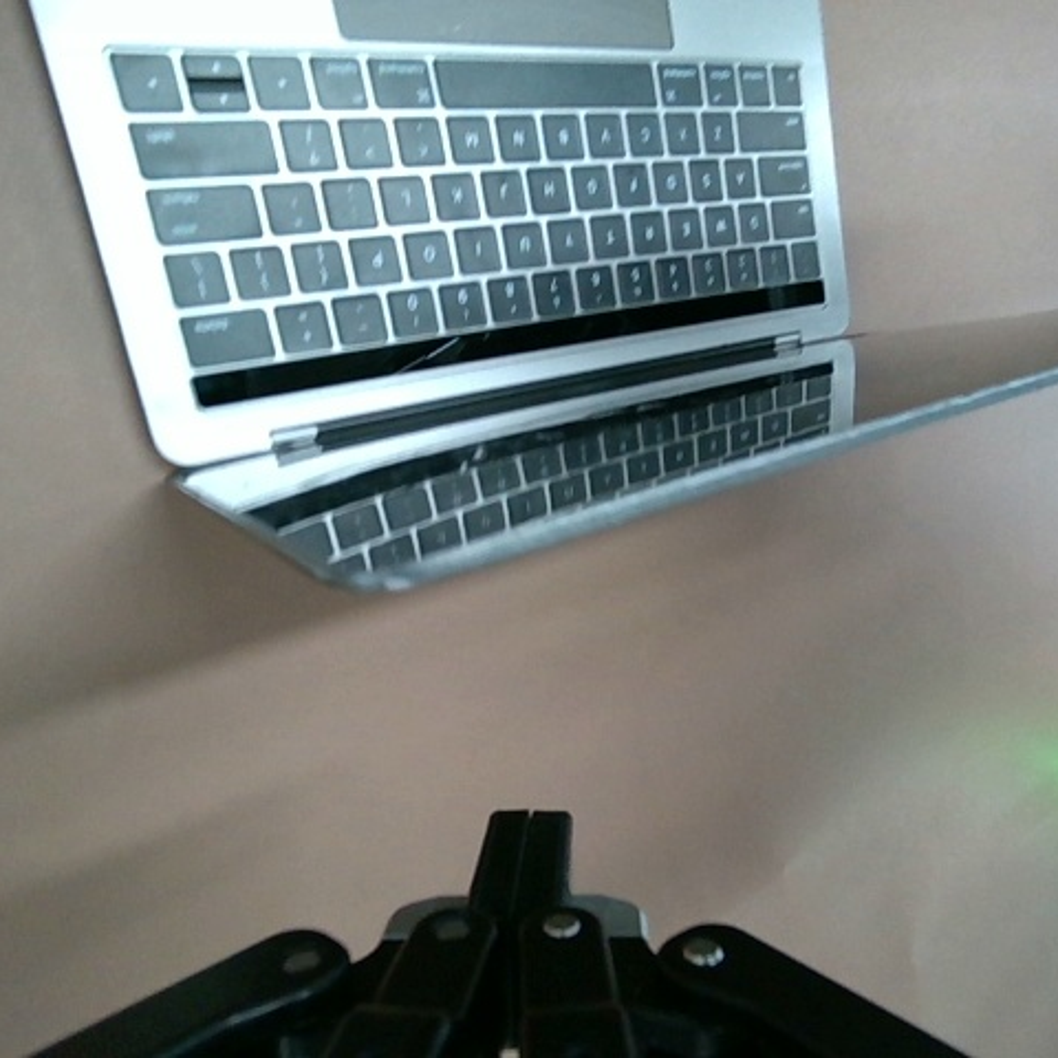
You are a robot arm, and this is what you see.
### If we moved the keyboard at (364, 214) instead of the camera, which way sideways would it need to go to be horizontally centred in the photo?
right

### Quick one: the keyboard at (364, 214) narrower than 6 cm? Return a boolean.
False

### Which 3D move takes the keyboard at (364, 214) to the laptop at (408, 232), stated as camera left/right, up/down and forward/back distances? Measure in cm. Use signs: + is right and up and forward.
[+1.3, -0.3, +0.9]

